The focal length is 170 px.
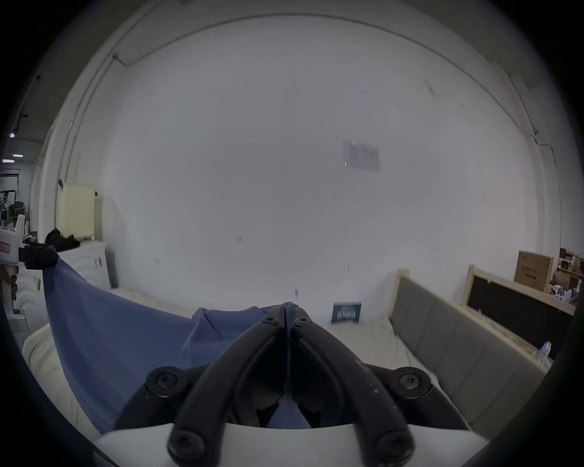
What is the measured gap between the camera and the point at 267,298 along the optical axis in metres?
0.960

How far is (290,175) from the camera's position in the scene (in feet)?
2.958

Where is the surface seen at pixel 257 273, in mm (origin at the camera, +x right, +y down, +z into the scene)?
(-198, 222, 950)

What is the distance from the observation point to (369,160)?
2.901 feet

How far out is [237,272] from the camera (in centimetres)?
95.1

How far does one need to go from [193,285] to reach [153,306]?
0.329m

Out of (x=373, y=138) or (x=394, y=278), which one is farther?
(x=394, y=278)

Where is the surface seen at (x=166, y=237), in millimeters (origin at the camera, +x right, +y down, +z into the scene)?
(-830, 24, 944)

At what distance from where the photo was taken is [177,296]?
97.4 cm

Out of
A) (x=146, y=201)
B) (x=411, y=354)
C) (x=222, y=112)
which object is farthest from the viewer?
(x=146, y=201)

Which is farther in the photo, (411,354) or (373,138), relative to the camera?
(373,138)

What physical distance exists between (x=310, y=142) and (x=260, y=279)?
830 millimetres

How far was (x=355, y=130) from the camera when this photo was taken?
34.15 inches

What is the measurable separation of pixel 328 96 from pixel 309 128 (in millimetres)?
287

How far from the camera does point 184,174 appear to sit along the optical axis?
0.905 m

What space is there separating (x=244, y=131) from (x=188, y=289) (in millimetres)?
1051

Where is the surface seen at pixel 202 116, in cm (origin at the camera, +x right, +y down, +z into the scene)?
(-58.7, -77.0, 86.3)

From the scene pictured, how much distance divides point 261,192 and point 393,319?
1031mm

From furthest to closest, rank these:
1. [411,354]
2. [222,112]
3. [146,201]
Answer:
1. [146,201]
2. [222,112]
3. [411,354]

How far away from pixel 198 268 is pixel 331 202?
2.886ft

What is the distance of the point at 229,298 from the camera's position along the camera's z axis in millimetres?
964

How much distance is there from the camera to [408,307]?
694 mm

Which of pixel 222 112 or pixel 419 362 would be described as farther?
pixel 222 112
